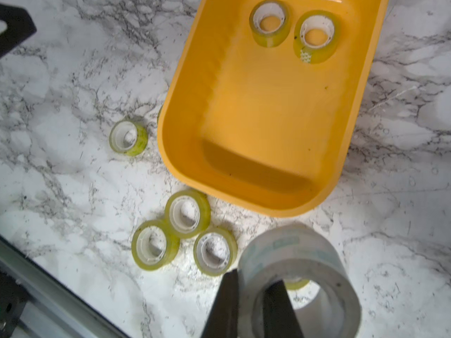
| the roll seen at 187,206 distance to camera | 10.6 in |
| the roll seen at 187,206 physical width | 1.9 in |
